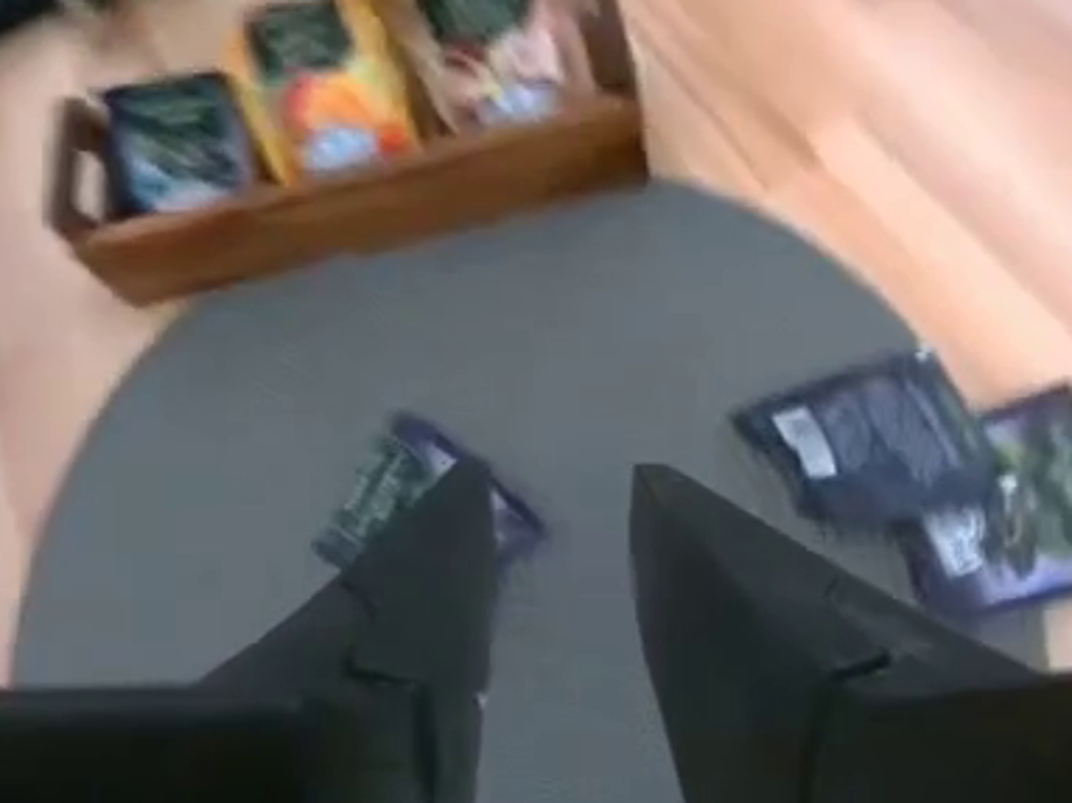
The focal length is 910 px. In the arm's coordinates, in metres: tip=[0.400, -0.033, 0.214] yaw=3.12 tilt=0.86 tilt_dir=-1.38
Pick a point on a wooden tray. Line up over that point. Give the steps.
Wooden tray: at (485, 174)
Spot straight below the gripper: (679, 700)
Gap right in the image ≈ -0.055 m
Gap up in the image ≈ 0.197 m
Image right, in the arm's axes = (cos(yaw), sin(yaw)) = (cos(3.12), sin(3.12)) = (-1.000, 0.022)
Image up, in the arm's axes = (-sin(yaw), cos(yaw)) = (-0.022, -1.000)
Move = gap right × image right + gap up × image up = -0.055 × (-1.000, 0.022) + 0.197 × (-0.022, -1.000) = (0.051, -0.198) m
New position = tip + move = (0.400, -0.033) + (0.051, -0.198) = (0.451, -0.231) m
Distance to move = √(0.051² + (-0.198)²) = 0.204 m
Lined up to begin with (within 0.02 m)? 0.204 ≥ 0.02, so no
